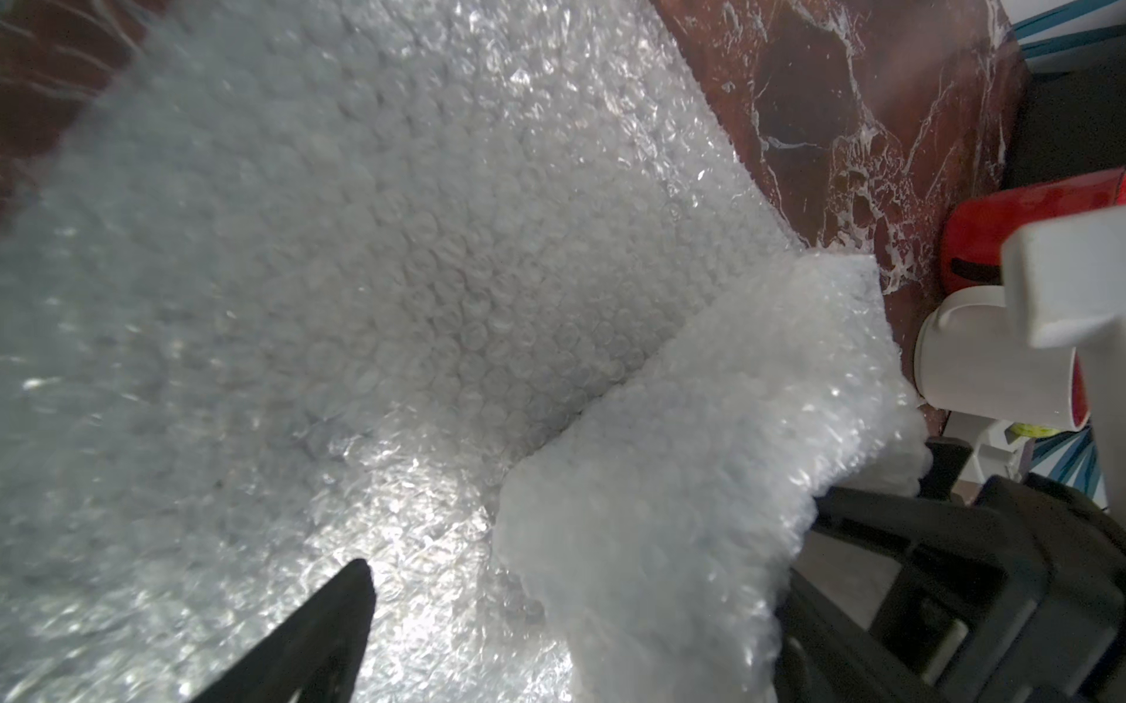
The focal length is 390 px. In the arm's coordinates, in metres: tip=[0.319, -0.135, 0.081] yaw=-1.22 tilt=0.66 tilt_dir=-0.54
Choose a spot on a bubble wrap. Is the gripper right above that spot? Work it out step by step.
Bubble wrap: pixel (377, 223)
Spot straight below the gripper: (479, 484)
Offset right in the picture ~ -0.032 m
Offset up in the picture ~ 0.085 m
Picture right, in the arm's axes = (cos(yaw), sin(yaw)) = (cos(-1.22), sin(-1.22)) = (0.344, -0.939)
Picture up, in the arm's axes = (-sin(yaw), cos(yaw)) = (0.939, 0.344)
Move = offset right * picture right + offset up * picture up = -0.032 * (0.344, -0.939) + 0.085 * (0.939, 0.344) = (0.069, 0.059) m
Goal = tip + move = (0.319, -0.135) + (0.069, 0.059) = (0.388, -0.076) m
Length of the move = sqrt(0.069**2 + 0.059**2) = 0.091 m
Lined up (within 0.02 m)? 0.091 >= 0.02, so no
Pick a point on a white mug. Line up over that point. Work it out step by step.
White mug: pixel (983, 374)
Spot straight below the gripper: (479, 484)
Offset right in the picture ~ 0.364 m
Offset up in the picture ~ 0.019 m
Picture right, in the arm's axes = (cos(yaw), sin(yaw)) = (cos(-1.22), sin(-1.22)) = (0.344, -0.939)
Picture up, in the arm's axes = (-sin(yaw), cos(yaw)) = (0.939, 0.344)
Move = offset right * picture right + offset up * picture up = 0.364 * (0.344, -0.939) + 0.019 * (0.939, 0.344) = (0.143, -0.335) m
Goal = tip + move = (0.319, -0.135) + (0.143, -0.335) = (0.462, -0.470) m
Length of the move = sqrt(0.143**2 + (-0.335)**2) = 0.364 m
Lined up to begin with (within 0.02 m)? 0.364 >= 0.02, so no
